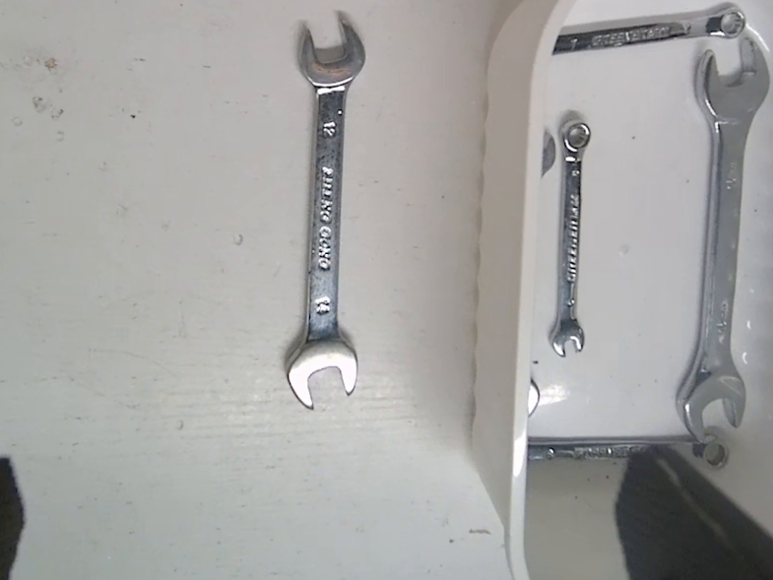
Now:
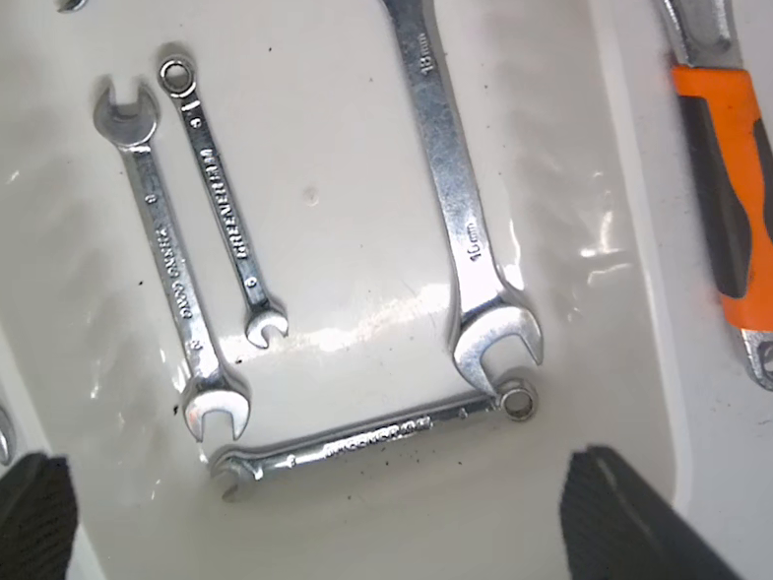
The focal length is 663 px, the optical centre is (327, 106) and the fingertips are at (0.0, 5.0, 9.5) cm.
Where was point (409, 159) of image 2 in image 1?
[694, 246]
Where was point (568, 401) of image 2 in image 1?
[754, 461]
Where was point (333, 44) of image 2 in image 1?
[672, 149]
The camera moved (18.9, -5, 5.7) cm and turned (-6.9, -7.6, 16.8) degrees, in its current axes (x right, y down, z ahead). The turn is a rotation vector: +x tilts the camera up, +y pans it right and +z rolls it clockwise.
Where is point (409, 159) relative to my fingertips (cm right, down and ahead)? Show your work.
Same point in image 1: (694, 246)
Lens distortion: small
With the camera's turn undone = (694, 246) rotated by (6.9, 7.6, -16.8) degrees = (830, 40)
Shift in x = 830 - 409 = 421 px
Pixels from centre = 830 - 327 = 503 px
Depth = (focal length · move right - pixels from centre · move ahead) / shift = (663 · 18.9 - 503 · 5.7) / 421 = (12530.7 - 2867.1) / 421 = 9663.6 / 421 = 23.0 cm
Right of the camera = (x - centre x) · depth / focal length = (409 - 327) · 23.0 / 663 = 2.8 cm
Down from the camera = (y - centre y) · depth / focal length = (159 - 106) · 23.0 / 663 = 1.8 cm
From the fingertips = (right, down, depth) - fingertips = (2.8, 1.8, 23.0) - (0.0, 5.0, 9.5) = (2.8, -3.2, 13.5) cm
Would the fingertips close on that exact spot? no
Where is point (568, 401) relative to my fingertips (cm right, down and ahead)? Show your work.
Same point in image 1: (754, 461)
Lens distortion: small
With the camera's turn undone = (754, 461) rotated by (6.9, 7.6, -16.8) degrees = (948, 241)
Shift in x = 948 - 568 = 380 px
Pixels from centre = 948 - 327 = 621 px
Depth = (focal length · move right - pixels from centre · move ahead) / shift = (663 · 18.9 - 621 · 5.7) / 380 = (12530.7 - 3539.7) / 380 = 8991 / 380 = 23.7 cm
Right of the camera ≈ 8.6 cm
Down from the camera ≈ 9.9 cm
From the fingertips = (right, down, depth) - fingertips = (8.6, 9.9, 23.7) - (0.0, 5.0, 9.5) = (8.6, 4.9, 14.2) cm
Would the fingertips close on that exact spot? no
